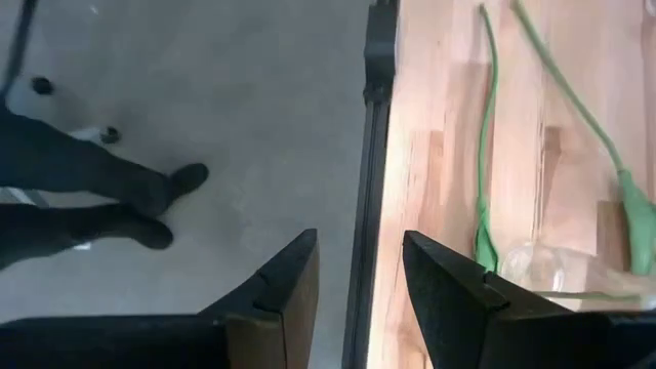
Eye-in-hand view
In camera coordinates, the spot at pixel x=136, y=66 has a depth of 1297 mm.
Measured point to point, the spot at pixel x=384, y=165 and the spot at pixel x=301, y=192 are 882 mm apart.
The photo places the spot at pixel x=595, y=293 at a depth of 270 mm.
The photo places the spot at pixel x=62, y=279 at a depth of 1233 mm.
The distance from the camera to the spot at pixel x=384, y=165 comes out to 307 mm.
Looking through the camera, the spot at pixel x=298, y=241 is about 95 mm away.
